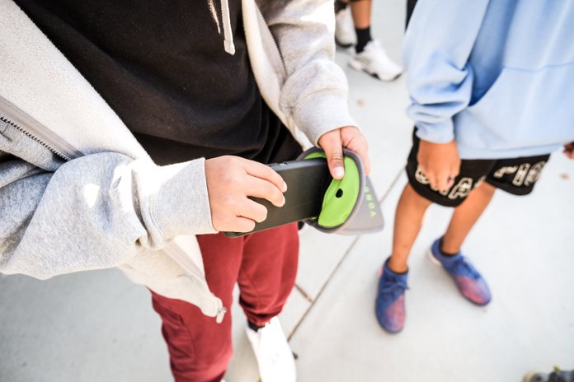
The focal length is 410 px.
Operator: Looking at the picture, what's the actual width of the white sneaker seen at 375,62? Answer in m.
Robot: 0.12 m
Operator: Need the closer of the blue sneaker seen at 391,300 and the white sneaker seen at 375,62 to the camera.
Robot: the blue sneaker
